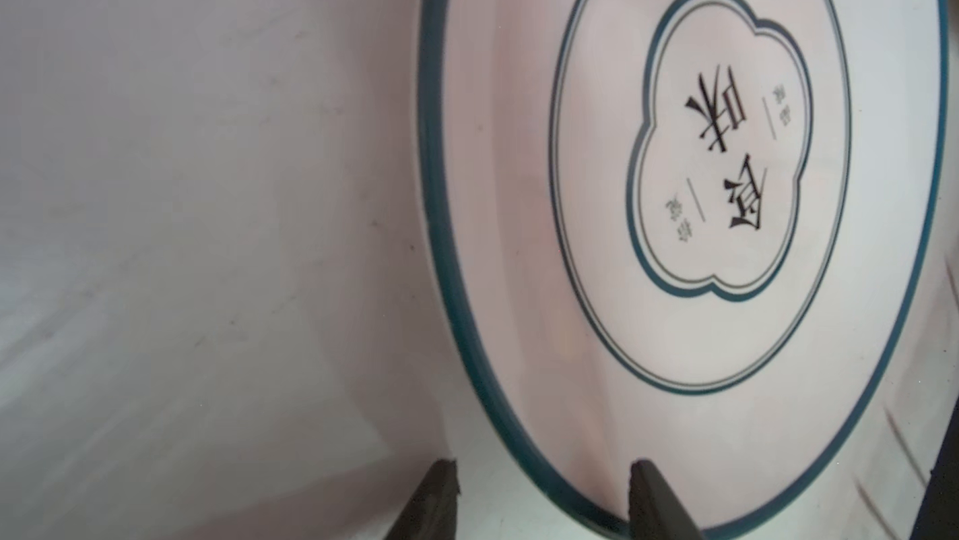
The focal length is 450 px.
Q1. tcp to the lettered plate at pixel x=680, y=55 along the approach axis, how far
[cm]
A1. 5.9

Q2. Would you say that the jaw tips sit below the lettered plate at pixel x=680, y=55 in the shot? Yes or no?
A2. Yes.

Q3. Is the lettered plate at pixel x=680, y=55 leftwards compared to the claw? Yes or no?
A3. No.

